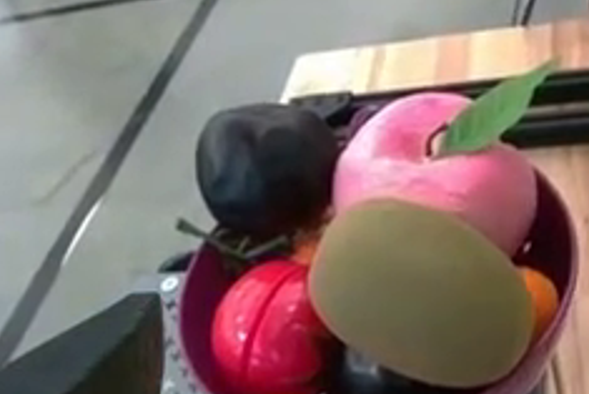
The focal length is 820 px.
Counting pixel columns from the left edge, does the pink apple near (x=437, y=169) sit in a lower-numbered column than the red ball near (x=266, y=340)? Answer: No
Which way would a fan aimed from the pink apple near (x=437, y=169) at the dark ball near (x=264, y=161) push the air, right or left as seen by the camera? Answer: Left
